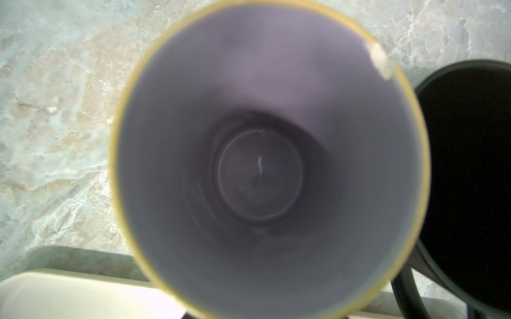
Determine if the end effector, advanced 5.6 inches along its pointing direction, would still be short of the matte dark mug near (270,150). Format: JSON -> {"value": false}
